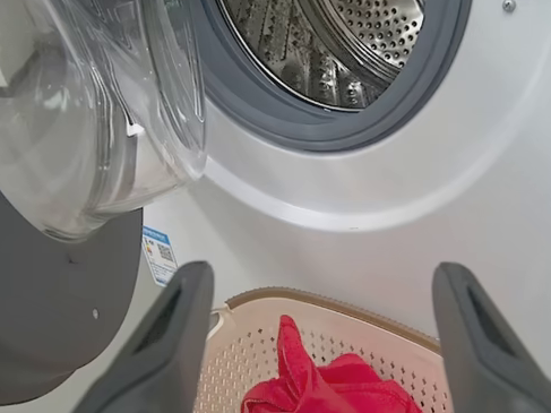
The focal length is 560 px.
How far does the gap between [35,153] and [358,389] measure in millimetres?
328

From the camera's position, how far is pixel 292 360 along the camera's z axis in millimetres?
443

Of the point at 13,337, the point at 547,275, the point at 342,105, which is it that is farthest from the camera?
the point at 342,105

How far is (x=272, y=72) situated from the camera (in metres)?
0.580

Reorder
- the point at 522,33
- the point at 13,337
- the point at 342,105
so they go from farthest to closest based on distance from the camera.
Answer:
the point at 342,105 → the point at 522,33 → the point at 13,337

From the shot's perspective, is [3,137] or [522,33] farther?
[522,33]

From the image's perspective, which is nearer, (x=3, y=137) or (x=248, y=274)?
(x=3, y=137)

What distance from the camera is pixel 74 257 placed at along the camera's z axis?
0.319m

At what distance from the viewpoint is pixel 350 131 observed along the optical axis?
48.4 cm

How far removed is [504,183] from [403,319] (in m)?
0.191

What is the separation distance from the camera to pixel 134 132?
326mm

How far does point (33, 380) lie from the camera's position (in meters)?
0.280

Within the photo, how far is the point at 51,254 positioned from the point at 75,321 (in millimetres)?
42

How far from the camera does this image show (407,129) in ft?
1.479

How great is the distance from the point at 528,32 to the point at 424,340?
11.16 inches

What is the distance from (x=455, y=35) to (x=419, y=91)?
0.051 m

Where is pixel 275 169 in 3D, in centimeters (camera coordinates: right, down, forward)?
(-0.2, -3.9, 56.8)

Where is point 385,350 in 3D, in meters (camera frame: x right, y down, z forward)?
(0.104, 0.139, 0.538)

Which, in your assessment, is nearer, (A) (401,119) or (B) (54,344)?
(B) (54,344)

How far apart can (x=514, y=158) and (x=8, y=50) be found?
320 mm

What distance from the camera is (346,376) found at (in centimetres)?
51.4

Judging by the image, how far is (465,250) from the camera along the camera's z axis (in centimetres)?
44.9

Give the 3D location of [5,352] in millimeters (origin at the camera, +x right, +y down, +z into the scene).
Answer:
(-123, 66, 256)
